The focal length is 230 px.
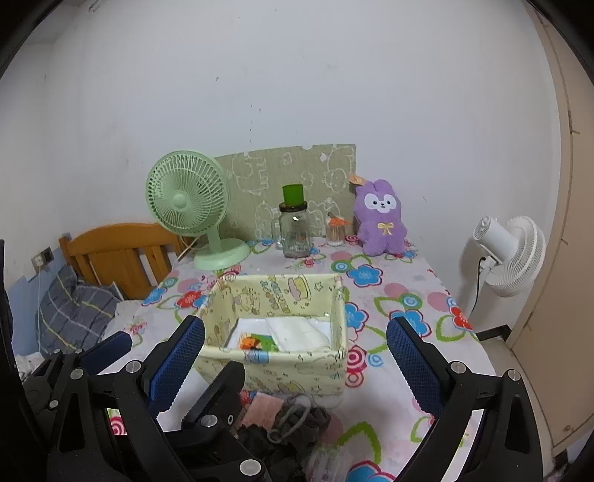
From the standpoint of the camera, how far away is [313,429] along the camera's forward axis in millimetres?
178

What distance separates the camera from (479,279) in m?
0.579

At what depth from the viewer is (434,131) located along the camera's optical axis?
55.9 centimetres

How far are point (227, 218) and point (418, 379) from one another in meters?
0.721

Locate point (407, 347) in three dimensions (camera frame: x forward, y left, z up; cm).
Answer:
(8.4, -4.8, -4.6)

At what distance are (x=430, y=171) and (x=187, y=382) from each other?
0.808 meters

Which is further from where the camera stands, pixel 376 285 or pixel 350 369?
pixel 376 285

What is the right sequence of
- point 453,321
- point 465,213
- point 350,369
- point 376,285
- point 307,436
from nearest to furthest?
1. point 307,436
2. point 350,369
3. point 453,321
4. point 376,285
5. point 465,213

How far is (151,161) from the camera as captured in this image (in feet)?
2.114

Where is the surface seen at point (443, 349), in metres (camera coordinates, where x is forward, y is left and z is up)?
(0.278, -0.234, -0.168)

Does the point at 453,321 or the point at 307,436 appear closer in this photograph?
the point at 307,436

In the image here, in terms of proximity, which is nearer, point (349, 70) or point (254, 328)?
point (254, 328)

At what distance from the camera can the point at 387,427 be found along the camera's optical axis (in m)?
0.189

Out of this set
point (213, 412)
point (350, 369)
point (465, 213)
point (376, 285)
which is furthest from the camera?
point (465, 213)

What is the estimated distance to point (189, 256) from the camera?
678 mm

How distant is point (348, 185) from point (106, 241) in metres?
1.007

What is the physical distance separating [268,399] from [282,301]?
16.0 centimetres

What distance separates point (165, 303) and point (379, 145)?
0.707m

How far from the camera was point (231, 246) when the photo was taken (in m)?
0.663

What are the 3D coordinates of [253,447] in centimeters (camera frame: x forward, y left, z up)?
(16.2, 4.5, -21.2)

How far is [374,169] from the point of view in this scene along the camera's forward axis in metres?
0.632

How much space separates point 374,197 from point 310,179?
19.3cm

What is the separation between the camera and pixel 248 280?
1.166 feet
